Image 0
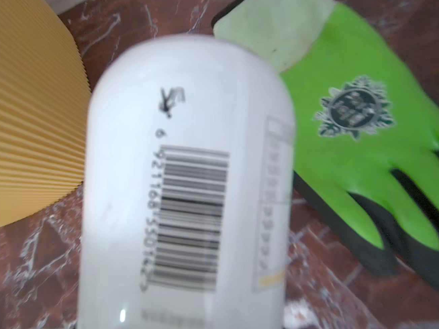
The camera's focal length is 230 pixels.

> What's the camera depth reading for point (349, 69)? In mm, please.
185
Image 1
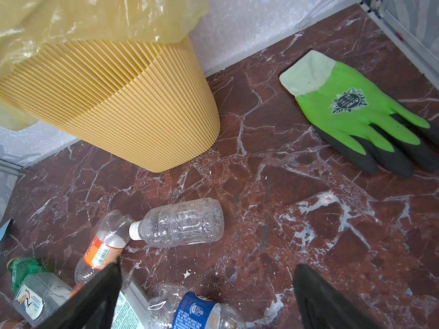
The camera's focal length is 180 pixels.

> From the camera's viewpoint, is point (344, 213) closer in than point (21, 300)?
yep
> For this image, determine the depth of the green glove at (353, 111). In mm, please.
285
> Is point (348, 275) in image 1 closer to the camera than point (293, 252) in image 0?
nope
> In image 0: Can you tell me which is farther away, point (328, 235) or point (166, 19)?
point (166, 19)
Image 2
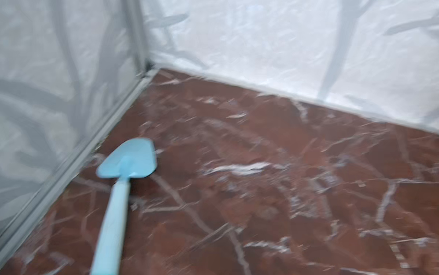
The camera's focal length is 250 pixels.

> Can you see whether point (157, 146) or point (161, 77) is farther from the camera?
point (161, 77)
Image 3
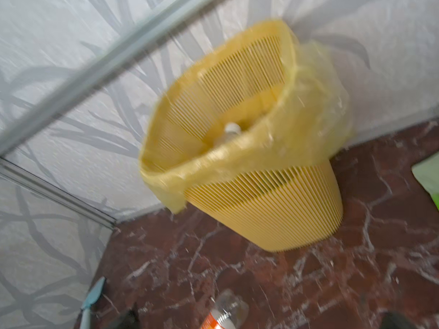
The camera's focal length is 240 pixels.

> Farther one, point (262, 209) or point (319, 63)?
point (262, 209)
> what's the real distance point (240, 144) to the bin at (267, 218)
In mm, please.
167
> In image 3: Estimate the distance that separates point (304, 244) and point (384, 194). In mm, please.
173
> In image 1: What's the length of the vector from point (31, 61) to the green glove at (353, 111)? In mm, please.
377
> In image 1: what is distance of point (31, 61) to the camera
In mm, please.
144
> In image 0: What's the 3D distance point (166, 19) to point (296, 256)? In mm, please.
229
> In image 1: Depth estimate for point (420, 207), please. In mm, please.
236
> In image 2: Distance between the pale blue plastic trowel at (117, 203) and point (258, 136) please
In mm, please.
233
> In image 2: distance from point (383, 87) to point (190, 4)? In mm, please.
387
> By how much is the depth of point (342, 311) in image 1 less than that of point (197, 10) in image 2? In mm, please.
413
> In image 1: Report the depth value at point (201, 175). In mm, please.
356
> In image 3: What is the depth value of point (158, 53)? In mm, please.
499
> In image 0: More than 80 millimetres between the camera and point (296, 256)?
yep
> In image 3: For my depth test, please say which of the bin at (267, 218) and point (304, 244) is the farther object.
point (304, 244)
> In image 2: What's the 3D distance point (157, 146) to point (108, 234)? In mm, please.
151
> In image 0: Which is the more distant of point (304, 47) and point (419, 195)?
point (304, 47)
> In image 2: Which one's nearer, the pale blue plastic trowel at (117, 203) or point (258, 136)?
pale blue plastic trowel at (117, 203)
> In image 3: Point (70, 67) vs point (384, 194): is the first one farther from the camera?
yep
